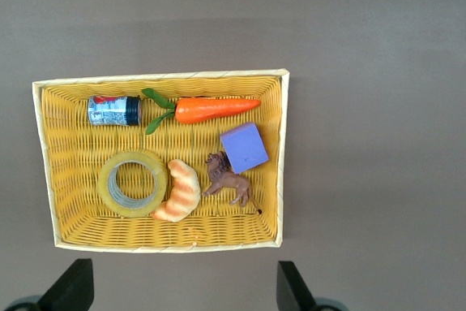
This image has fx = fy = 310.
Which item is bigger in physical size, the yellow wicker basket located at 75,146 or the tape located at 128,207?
yellow wicker basket
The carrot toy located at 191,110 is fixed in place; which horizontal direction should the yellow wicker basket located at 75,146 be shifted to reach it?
right
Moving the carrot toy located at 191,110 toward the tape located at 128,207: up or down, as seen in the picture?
down
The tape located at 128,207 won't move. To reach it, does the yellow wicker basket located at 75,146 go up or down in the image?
down
